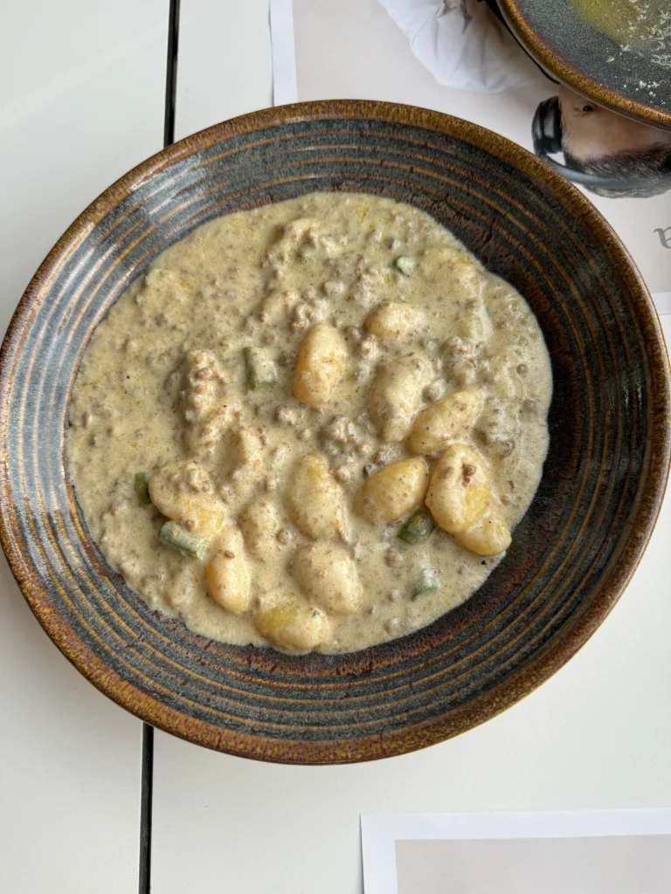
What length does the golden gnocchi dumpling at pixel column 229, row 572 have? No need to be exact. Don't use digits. Three centimetres
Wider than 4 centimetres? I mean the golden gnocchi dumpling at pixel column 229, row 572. Nope
